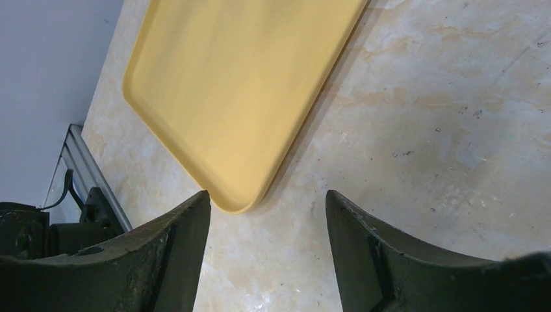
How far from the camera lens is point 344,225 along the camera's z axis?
0.11m

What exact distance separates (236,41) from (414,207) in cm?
20.9

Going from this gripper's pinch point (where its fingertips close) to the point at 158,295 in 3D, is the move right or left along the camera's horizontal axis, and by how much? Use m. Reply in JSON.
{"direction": "left", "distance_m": 0.030}

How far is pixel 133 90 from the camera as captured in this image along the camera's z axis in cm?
39.1

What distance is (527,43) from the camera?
0.438ft

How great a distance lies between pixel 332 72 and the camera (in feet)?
0.65

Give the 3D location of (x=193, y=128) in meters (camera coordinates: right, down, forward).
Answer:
(-0.085, -0.031, 0.291)

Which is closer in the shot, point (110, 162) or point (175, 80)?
point (175, 80)

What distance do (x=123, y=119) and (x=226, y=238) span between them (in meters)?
0.27

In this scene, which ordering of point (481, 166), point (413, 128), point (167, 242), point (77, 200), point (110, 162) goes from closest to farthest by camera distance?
point (167, 242) < point (481, 166) < point (413, 128) < point (110, 162) < point (77, 200)

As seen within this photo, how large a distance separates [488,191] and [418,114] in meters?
0.05

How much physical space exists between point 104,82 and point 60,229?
10.33 inches

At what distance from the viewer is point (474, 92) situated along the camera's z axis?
14.4 centimetres

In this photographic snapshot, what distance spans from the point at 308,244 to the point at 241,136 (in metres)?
0.11

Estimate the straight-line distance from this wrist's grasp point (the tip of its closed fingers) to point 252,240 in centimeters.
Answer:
9.1

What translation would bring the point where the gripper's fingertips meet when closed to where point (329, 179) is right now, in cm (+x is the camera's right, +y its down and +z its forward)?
(4.0, -0.6, 4.1)

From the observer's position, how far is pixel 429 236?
5.85 inches

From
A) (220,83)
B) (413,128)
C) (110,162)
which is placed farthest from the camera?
(110,162)

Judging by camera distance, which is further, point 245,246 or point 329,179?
point 245,246

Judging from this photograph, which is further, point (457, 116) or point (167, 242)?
point (457, 116)

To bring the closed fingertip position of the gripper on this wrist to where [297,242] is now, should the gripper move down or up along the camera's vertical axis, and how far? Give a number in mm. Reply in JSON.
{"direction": "down", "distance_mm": 39}

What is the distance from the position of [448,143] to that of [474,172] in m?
0.02

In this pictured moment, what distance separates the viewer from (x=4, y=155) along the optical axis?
0.51 metres

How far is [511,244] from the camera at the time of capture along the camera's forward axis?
5.04 inches

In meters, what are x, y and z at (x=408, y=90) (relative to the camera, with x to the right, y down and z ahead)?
(0.078, -0.040, 0.165)

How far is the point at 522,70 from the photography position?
13.3 centimetres

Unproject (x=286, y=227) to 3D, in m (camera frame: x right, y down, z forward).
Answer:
(0.008, 0.051, 0.207)
